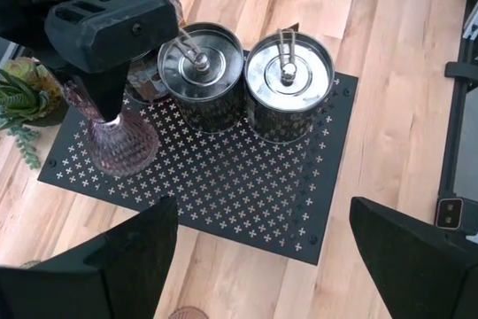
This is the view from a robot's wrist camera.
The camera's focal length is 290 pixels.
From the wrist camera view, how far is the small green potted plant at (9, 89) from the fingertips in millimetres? 439 mm
